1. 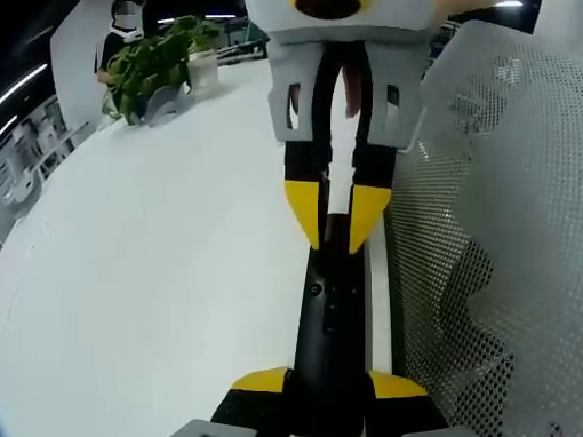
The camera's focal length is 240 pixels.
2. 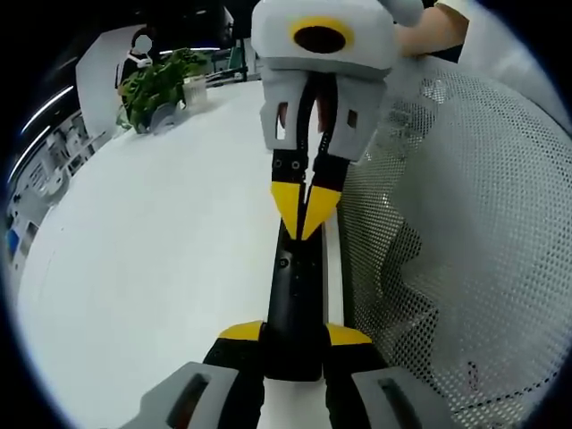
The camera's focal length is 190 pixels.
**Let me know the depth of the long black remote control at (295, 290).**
13.4 centimeters

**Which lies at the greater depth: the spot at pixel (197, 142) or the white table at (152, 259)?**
The spot at pixel (197, 142)

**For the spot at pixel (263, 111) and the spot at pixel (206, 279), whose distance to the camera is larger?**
The spot at pixel (206, 279)

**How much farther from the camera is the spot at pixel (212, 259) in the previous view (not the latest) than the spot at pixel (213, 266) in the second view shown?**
3.0 centimeters

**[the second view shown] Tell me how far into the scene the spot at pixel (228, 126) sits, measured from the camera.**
36.9 centimeters

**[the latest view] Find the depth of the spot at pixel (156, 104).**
36.7 centimeters

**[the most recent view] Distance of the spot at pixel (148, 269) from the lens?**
14.9 centimeters

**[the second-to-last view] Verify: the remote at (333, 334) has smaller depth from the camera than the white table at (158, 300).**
Yep

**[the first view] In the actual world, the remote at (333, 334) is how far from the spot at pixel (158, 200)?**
24.3 centimeters

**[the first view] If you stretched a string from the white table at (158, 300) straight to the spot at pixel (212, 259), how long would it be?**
5.7 centimeters

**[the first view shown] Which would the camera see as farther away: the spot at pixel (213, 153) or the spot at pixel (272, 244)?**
The spot at pixel (213, 153)

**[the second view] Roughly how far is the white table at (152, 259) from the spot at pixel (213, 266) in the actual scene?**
7.7 centimeters

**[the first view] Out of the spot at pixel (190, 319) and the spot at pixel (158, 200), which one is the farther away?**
The spot at pixel (158, 200)

